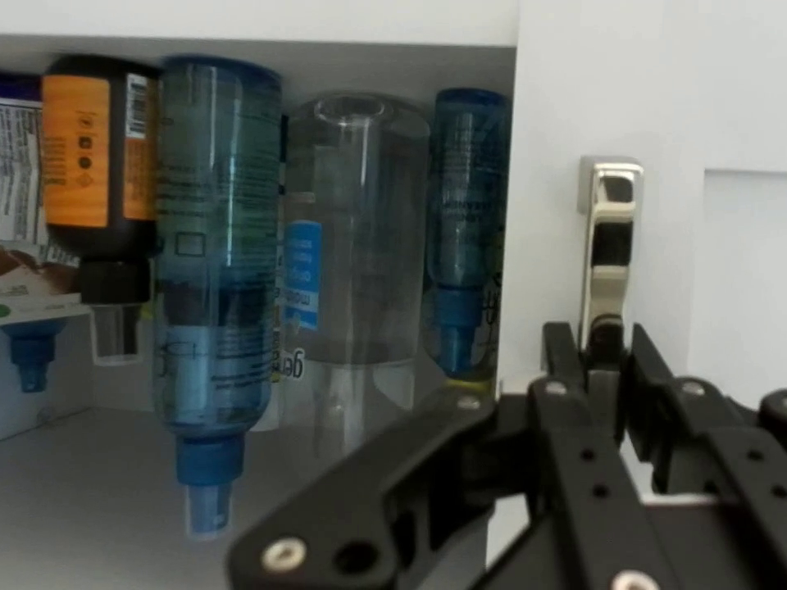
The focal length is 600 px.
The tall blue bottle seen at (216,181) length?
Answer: approx. 0.196 m
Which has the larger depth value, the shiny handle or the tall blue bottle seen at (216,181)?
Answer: the tall blue bottle
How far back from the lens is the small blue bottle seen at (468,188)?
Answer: approx. 0.262 m
